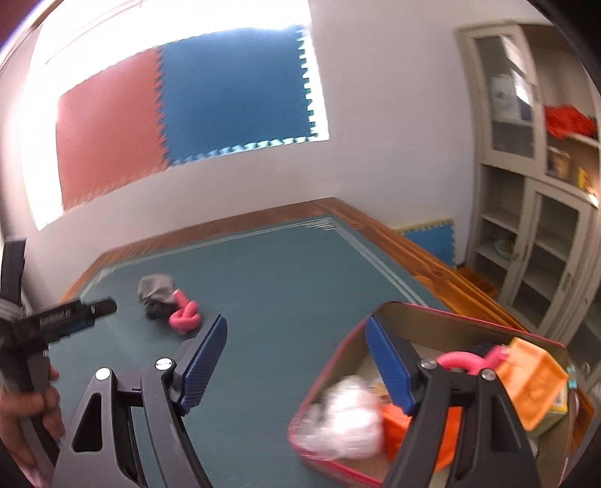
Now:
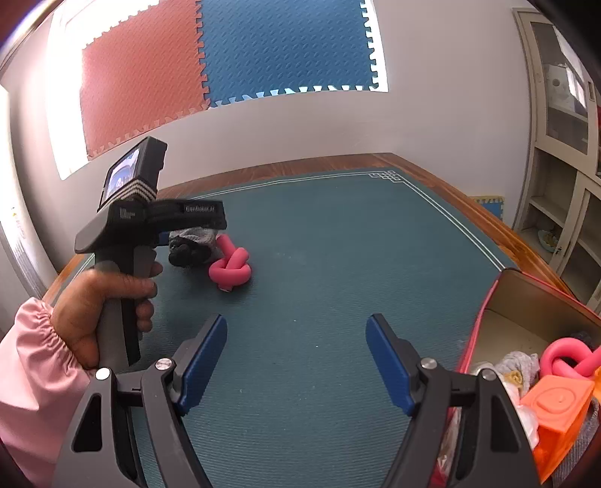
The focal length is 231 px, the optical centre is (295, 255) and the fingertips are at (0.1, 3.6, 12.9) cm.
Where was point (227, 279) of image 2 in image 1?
[183, 325]
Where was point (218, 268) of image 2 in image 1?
[175, 317]
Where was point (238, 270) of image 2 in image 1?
[191, 318]
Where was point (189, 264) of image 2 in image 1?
[154, 316]
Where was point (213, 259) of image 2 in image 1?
[172, 312]
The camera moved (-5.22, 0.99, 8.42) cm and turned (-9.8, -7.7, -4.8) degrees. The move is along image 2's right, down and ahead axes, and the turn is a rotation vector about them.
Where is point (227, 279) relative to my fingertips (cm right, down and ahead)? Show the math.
Same point in image 1: (183, 325)
Lens distortion: too large to triangulate
Estimated depth: about 23.0 cm
Right of the camera: about -7.0 cm
Down from the camera: about 2.4 cm
Offset = (right, down, depth) - fingertips = (-7.0, 2.4, 23.0) - (0.1, 3.6, 12.9) = (-7.1, -1.2, 10.1) cm
Is that point where the fingertips would close? no
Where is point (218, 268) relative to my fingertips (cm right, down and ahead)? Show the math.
Same point in image 1: (175, 317)
Lens distortion: too large to triangulate
Estimated depth: about 23.7 cm
Right of the camera: about -8.3 cm
Down from the camera: about 1.4 cm
Offset = (right, down, depth) - fingertips = (-8.3, 1.4, 23.7) - (0.1, 3.6, 12.9) = (-8.4, -2.2, 10.8) cm
Is that point where the fingertips would close? no
